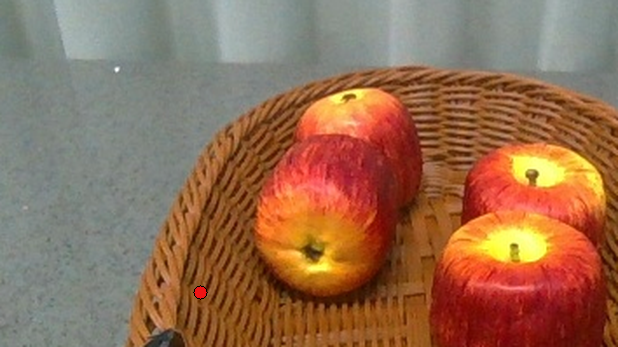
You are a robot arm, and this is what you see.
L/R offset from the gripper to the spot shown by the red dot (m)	0.089 left
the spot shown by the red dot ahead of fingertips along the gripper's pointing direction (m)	0.139
